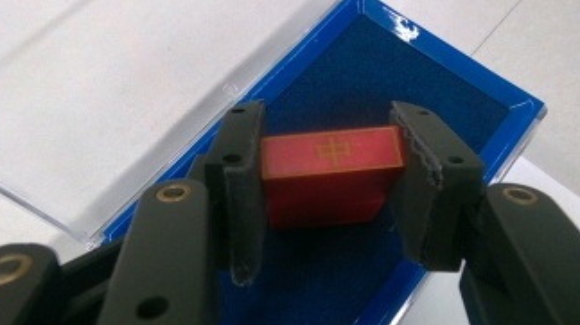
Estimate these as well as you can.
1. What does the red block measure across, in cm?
3.4 cm.
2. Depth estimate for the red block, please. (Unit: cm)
9.5 cm.
